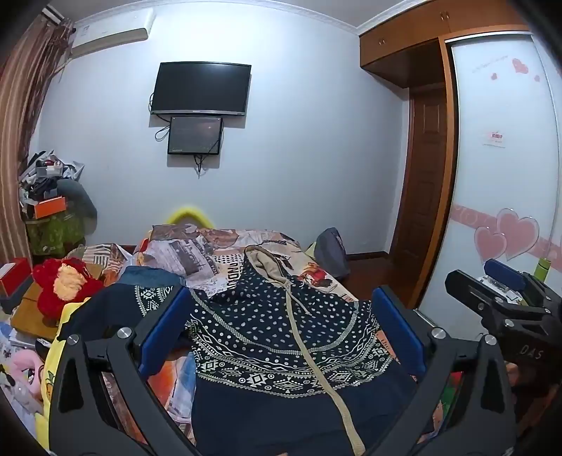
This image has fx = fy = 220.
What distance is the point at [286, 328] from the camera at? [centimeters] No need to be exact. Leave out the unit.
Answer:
50
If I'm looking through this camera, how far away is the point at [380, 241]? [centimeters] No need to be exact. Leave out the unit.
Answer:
233
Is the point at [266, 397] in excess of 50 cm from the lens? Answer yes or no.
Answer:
no
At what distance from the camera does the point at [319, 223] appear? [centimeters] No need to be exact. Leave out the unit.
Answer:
199
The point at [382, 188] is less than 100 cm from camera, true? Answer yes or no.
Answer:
no
